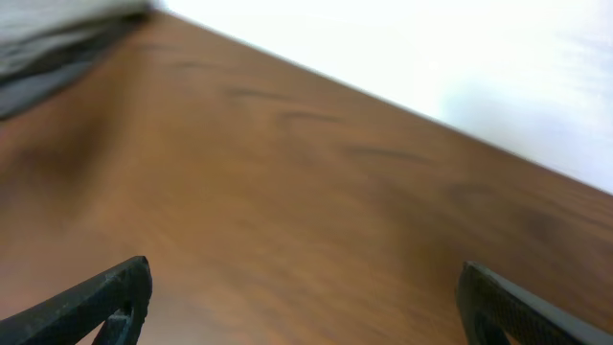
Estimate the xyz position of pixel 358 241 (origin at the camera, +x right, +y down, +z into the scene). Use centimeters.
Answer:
(6.1, 7.7, 34.3)

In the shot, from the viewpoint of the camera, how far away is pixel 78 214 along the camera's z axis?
373mm

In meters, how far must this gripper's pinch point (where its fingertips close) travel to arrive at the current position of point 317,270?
0.245

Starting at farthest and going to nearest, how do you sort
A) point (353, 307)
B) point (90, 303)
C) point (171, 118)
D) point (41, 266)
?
point (171, 118) → point (41, 266) → point (353, 307) → point (90, 303)

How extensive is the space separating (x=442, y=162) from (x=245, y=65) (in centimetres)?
32.4

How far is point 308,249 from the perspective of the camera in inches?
13.41

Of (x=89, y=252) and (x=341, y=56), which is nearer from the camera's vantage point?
(x=89, y=252)

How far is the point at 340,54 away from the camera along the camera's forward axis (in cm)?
42.2

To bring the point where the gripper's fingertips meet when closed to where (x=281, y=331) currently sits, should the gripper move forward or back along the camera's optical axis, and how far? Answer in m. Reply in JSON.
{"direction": "forward", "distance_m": 0.207}

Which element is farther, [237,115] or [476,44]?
[237,115]

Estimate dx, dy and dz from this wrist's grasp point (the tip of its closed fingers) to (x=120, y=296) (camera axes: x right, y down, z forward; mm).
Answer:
(-47, -2, -15)

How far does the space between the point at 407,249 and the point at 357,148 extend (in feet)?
0.460

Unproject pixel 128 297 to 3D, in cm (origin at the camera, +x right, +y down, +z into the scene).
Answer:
(-4.8, 3.4, 8.4)

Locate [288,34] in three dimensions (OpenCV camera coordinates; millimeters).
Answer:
(-22, -198, 448)

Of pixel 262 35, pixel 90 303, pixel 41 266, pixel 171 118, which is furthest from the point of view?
pixel 262 35

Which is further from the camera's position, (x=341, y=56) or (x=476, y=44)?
(x=341, y=56)

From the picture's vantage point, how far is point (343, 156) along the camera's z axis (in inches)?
15.69

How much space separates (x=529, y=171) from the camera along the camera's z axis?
1.238 ft

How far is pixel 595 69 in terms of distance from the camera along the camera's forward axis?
0.272 meters

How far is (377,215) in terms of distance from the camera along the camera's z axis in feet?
1.172

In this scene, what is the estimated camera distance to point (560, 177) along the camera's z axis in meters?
0.370

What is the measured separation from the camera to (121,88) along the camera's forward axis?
0.478 meters

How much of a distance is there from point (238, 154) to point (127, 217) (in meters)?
0.151

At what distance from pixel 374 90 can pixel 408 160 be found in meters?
0.115

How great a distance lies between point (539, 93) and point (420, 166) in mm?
141

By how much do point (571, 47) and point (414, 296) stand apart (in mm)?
268

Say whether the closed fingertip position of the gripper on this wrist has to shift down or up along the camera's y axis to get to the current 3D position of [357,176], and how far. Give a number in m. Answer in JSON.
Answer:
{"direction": "up", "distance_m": 0.028}
